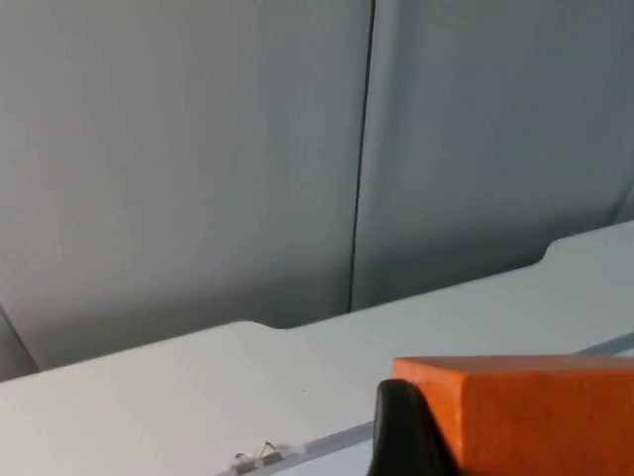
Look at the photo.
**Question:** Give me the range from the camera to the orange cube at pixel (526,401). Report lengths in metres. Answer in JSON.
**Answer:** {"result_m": 0.097}

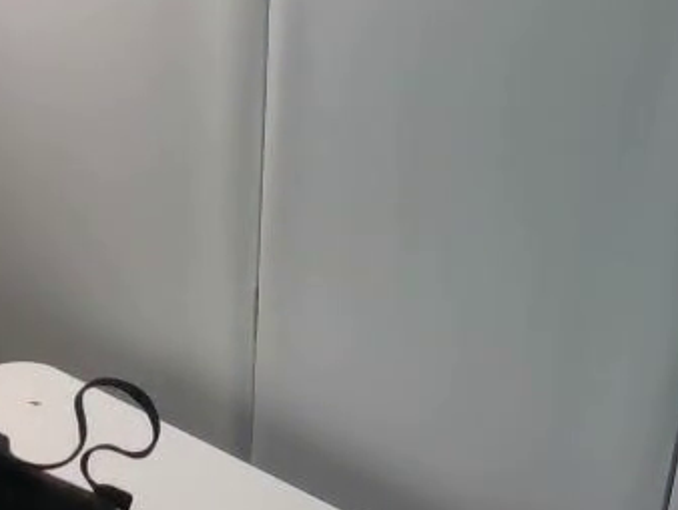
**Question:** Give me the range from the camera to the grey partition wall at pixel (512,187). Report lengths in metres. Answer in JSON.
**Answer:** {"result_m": 0.837}

